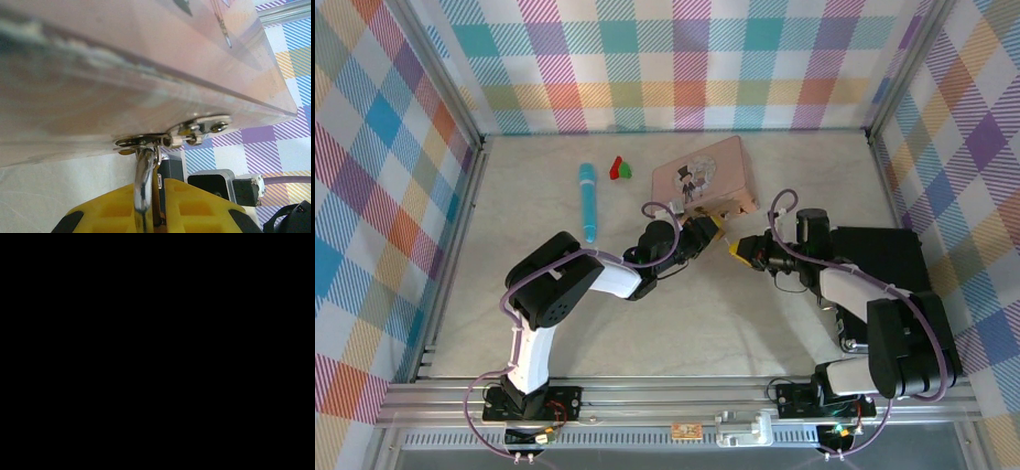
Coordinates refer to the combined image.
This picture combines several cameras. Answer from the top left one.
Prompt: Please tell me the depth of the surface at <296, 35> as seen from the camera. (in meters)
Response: 0.580 meters

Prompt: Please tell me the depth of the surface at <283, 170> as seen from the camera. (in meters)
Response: 0.528 meters

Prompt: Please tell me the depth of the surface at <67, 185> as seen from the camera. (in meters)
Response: 0.193 meters

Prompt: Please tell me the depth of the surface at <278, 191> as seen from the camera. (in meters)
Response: 0.521 meters

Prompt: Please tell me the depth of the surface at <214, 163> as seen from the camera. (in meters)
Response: 0.579 meters

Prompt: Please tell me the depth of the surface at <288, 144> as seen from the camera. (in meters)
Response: 0.536 meters

